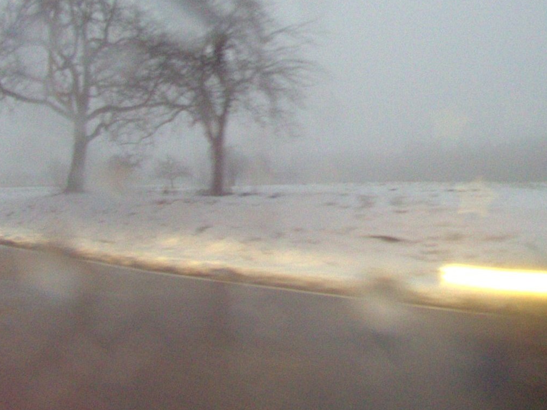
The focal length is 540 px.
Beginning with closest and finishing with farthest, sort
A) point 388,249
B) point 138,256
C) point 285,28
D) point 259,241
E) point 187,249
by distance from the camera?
point 285,28
point 388,249
point 138,256
point 259,241
point 187,249

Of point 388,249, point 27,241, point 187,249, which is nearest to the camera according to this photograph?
point 388,249

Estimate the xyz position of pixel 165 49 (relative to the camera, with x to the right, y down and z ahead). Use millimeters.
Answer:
(-522, -739, 2617)

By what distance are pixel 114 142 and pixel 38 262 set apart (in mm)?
6222

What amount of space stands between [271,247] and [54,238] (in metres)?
6.48

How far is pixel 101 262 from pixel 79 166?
40.3 ft

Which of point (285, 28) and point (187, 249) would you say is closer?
point (285, 28)

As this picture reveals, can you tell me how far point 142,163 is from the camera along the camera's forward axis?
16.8 m

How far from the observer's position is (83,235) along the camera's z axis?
16276 millimetres

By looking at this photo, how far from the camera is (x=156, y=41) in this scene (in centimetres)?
224

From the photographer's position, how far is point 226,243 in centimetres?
1233

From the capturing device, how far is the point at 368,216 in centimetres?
1095

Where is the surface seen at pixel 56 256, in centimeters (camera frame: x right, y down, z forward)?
(-453, 104, 1161)

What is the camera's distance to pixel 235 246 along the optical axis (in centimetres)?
1206

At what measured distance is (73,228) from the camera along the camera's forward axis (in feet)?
56.5

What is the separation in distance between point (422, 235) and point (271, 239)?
3363mm

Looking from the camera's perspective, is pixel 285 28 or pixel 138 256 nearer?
pixel 285 28

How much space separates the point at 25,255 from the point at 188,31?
10.7 m

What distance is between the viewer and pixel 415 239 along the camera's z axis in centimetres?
988

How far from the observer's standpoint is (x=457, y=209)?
10162 mm

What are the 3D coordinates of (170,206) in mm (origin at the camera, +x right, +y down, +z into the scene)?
(-2977, 29, 15847)

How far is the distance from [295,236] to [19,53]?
1219cm

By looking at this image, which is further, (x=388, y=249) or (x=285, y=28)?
(x=388, y=249)
